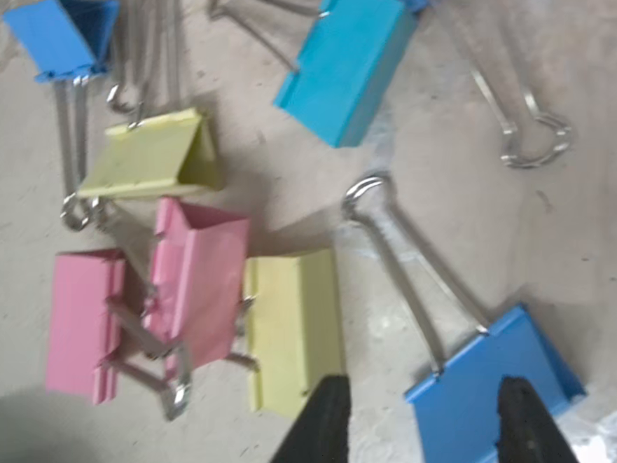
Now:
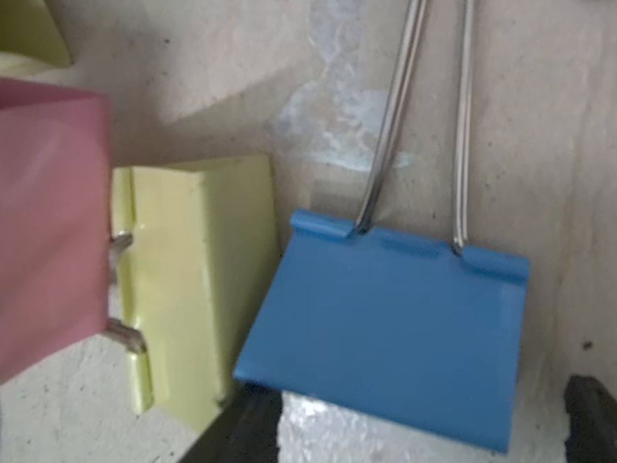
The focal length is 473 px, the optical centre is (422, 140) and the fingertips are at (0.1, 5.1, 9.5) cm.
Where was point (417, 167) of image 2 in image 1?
[418, 262]
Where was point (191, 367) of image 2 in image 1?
[283, 376]
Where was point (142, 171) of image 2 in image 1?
[262, 259]
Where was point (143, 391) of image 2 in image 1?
[256, 395]
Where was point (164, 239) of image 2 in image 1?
[273, 298]
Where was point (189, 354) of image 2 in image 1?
[283, 368]
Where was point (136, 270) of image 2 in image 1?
[256, 317]
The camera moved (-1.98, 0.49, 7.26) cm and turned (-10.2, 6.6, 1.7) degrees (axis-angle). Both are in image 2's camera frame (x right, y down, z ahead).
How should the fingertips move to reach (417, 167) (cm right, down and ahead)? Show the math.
Same point in image 1: (418, 262)
Lens distortion: small
Corrected for the turn = (418, 262) rotated by (10.2, -6.6, -1.7) degrees = (366, 177)
Disparity in x = 366 − 417 = -51 px
Pixels from centre = 366 − 422 = -56 px
Depth = (focal length × move right − pixels from centre × move ahead) ÷ disparity = (473 × (-1.98) − (-56) × 7.26) ÷ (-51) = (-936.54 − (-406.56)) ÷ (-51) = -529.98 ÷ (-51) = 10.4 cm
Right of the camera = (x − centre x) × depth ÷ focal length = (417 − 422) × 10.4 ÷ 473 = -0.1 cm
Down from the camera = (y − centre y) × depth ÷ focal length = (167 − 140) × 10.4 ÷ 473 = 0.6 cm
From the fingertips = (right, down, depth) − fingertips = (-0.1, 0.6, 10.4) − (0.1, 5.1, 9.5) = (-0.2, -4.5, 0.9) cm
Would closing now pinch that exact spot? no
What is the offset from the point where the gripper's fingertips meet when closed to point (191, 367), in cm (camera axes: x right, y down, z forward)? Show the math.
Same point in image 1: (283, 376)
Lens distortion: small, but non-square pixels can throw off triangulation
Estimated depth ≈ 9.6 cm
Right of the camera ≈ -4.7 cm
Down from the camera ≈ 4.3 cm
From the fingertips = (right, down, depth) − fingertips = (-4.7, 4.3, 9.6) − (0.1, 5.1, 9.5) = (-4.8, -0.8, 0.1) cm
Would closing now pinch that exact spot? maybe
